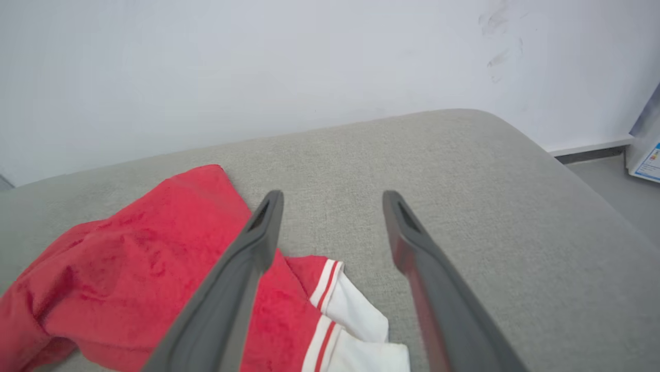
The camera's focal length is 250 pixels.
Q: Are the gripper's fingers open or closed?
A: Open
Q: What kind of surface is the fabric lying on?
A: A flat grey surface with a rounded corner
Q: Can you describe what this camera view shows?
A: A red piece of clothing or fabric with white ends and striped bands lies crumpled on a grey surface. Two grey gripper fingers reach into the view from the bottom, and a pale wall with a few dark scuffs stands behind the surface.
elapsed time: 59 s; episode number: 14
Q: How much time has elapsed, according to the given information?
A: 59 s
Q: Work out how far the point at 356,315 is from the garment at 129,268. Report lengths in mm. Digits only.
A: 211
